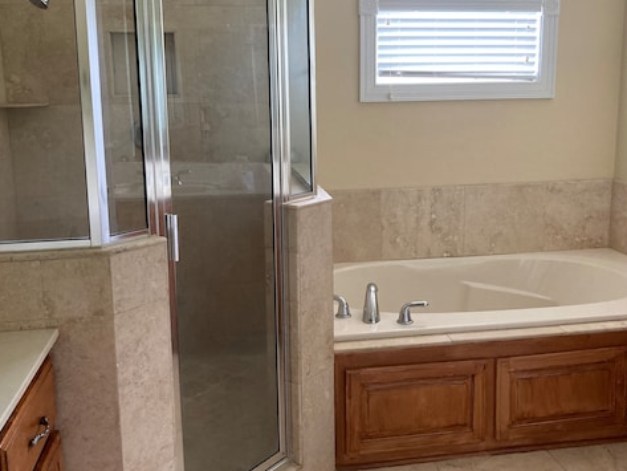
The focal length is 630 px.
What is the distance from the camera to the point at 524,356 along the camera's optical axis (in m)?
2.54

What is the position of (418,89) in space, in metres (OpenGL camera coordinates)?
(0.56, 0.78, -3.32)

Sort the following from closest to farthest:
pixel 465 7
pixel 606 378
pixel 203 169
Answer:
pixel 203 169
pixel 606 378
pixel 465 7

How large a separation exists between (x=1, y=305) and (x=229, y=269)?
77 cm

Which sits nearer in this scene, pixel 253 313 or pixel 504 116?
pixel 253 313

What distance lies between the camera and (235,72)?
2.17 m

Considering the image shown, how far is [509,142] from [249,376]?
2.03m

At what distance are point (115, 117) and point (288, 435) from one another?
4.29 ft

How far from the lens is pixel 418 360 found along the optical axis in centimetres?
249

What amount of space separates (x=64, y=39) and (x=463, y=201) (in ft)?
7.24

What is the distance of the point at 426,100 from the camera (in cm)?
334

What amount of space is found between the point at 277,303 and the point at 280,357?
8.0 inches

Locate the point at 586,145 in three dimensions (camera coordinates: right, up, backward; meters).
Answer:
(1.55, 0.51, -3.54)

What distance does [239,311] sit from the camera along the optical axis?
2262mm

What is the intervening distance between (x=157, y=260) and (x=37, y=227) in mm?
421

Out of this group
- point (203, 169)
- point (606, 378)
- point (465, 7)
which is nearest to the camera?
point (203, 169)

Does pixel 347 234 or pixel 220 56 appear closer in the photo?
pixel 220 56

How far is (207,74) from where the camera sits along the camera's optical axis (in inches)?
83.5

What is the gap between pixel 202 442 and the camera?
215 cm

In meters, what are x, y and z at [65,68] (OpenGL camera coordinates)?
(-0.82, 0.56, -2.10)

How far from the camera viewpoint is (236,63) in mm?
2166

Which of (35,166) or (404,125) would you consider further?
(404,125)

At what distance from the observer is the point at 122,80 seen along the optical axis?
175cm
